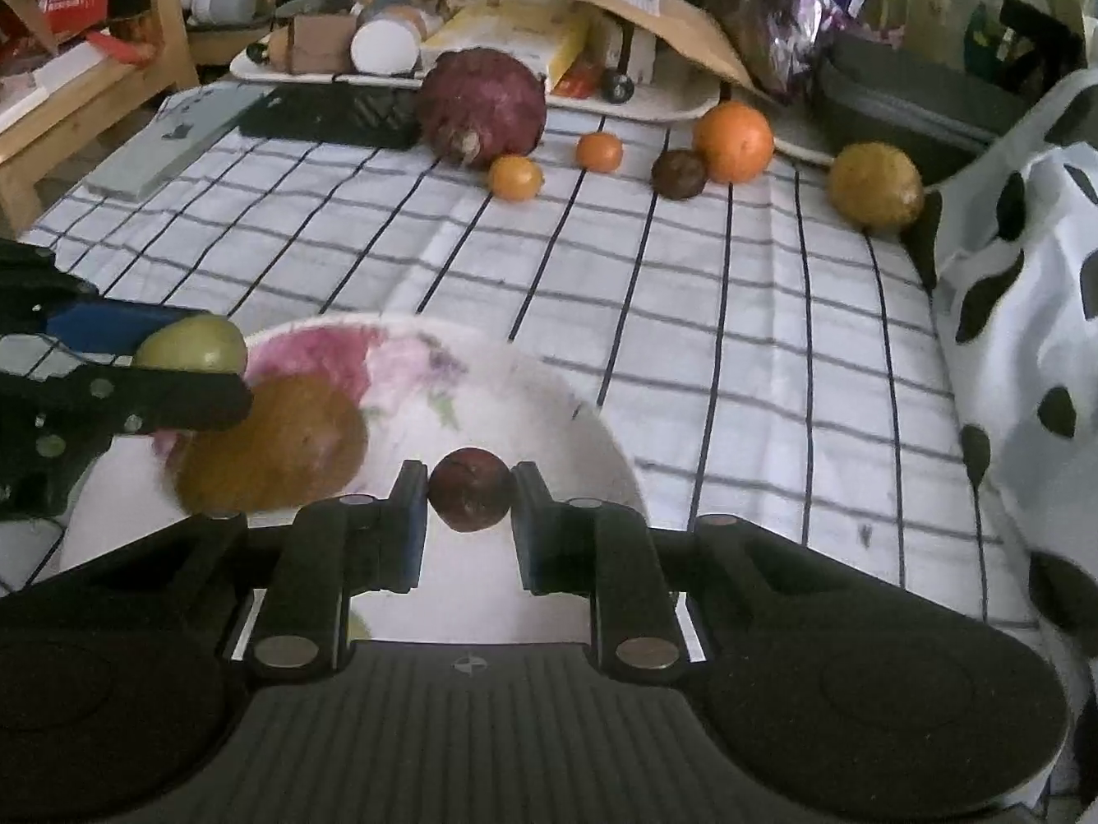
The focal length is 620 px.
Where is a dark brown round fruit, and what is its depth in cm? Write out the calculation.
Location: (469, 488)
Edge pixels: (442, 460), (500, 519)
Apparent size = √((500 − 442)² + (519 − 460)²) = 83 px
Actual size ≈ 1.9 cm
Depth = focal length × actual size / apparent size = 620 × 1.9 / 83 = 14.2 cm
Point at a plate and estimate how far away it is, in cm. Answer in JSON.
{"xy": [437, 387], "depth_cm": 24.2}
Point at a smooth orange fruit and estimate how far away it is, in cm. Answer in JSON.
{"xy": [734, 139], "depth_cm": 32.9}
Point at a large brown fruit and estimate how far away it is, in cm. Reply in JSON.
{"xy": [301, 446], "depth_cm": 19.6}
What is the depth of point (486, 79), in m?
0.329
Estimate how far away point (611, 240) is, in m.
0.325
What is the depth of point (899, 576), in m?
0.180
